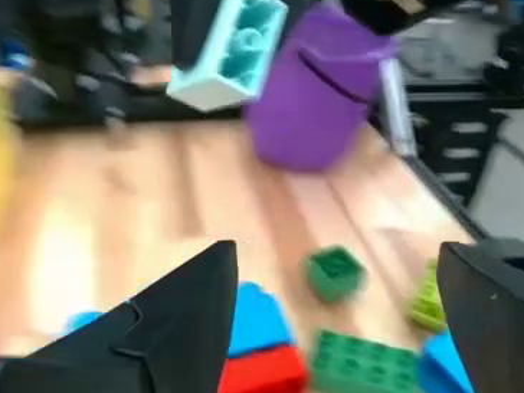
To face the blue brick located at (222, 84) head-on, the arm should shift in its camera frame up.
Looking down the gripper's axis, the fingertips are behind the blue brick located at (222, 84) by 4.8 centimetres.
